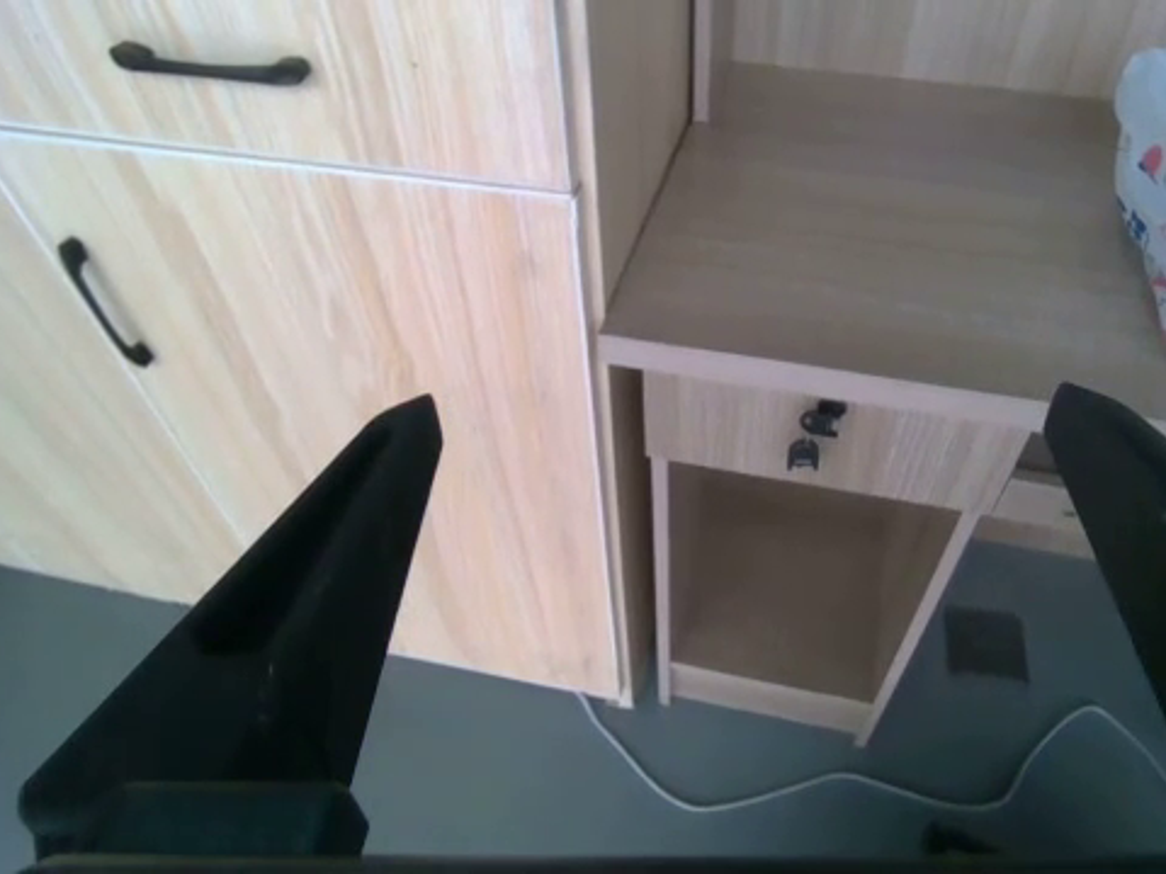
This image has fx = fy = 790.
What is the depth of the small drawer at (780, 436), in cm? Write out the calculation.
Physical size ≈ 28.8 cm
Endpoints: (646, 416), (1008, 471)
Size in the image = √((1008 - 646)² + (471 - 416)²) = 366 px
Depth = focal length · physical size / size in the image = 790 · 28.8 / 366 = 62.2 cm
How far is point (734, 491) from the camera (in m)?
1.217
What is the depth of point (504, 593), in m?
0.944
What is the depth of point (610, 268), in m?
0.587
